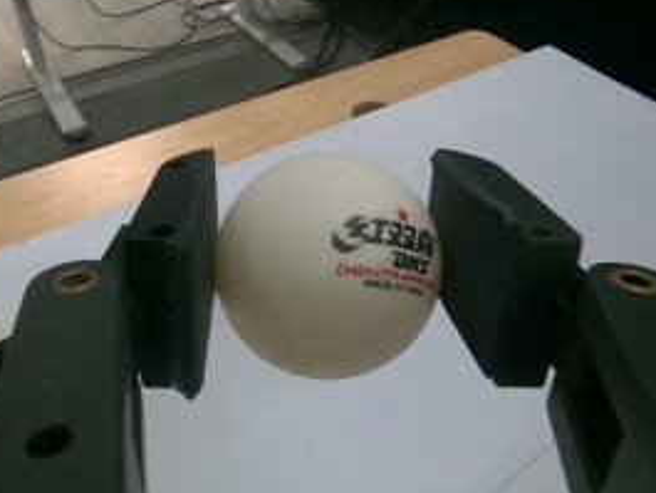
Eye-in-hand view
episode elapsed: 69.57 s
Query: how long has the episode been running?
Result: 69.57 s
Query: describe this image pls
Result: A black two-finger gripper holds a white DHS ping pong ball above a white sheet on a wooden table, with cables and metal legs on the floor behind.
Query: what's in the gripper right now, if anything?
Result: a white table tennis ball
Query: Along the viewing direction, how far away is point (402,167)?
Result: 46.3 cm
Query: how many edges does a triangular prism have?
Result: 9 edges
